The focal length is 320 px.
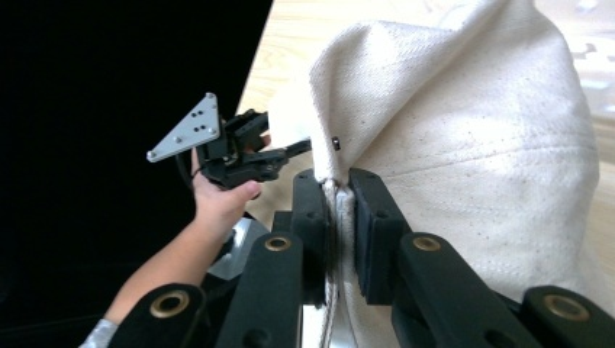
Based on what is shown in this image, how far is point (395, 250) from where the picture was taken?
0.08 metres

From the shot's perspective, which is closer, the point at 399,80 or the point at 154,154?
the point at 399,80

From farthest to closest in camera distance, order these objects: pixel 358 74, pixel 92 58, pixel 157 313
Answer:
pixel 92 58
pixel 358 74
pixel 157 313

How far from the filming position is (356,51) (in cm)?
11.6

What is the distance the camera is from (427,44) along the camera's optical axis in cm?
11.9

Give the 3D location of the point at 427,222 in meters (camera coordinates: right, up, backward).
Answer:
(0.060, -0.025, -0.158)

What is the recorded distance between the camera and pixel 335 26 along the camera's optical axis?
0.43m

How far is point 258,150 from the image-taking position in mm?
411

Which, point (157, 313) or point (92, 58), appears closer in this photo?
point (157, 313)

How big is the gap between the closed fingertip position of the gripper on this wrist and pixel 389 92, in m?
0.05

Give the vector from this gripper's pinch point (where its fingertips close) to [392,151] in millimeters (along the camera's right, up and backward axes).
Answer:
(35, 18, -50)

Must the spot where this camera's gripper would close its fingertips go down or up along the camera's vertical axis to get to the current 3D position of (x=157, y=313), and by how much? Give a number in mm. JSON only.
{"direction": "down", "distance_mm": 18}

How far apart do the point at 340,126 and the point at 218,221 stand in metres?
0.30

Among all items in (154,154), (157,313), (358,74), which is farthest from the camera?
(154,154)

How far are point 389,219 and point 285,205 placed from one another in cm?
38.3

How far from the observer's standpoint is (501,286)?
13.9 centimetres

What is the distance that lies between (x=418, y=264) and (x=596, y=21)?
291 millimetres

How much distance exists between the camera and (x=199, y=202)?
386 millimetres

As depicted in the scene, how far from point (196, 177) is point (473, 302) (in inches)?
13.84

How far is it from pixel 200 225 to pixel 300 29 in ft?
1.07

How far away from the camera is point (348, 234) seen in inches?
3.56

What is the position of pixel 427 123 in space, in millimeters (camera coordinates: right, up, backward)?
(62, 26, -163)

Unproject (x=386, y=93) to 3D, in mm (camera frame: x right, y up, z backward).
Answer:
(31, 31, -123)

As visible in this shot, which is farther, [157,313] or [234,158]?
[234,158]

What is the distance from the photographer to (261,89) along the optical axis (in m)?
0.54

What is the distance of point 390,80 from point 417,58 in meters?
0.01

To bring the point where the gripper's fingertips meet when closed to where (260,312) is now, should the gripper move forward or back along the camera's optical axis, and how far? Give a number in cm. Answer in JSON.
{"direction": "back", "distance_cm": 6.0}
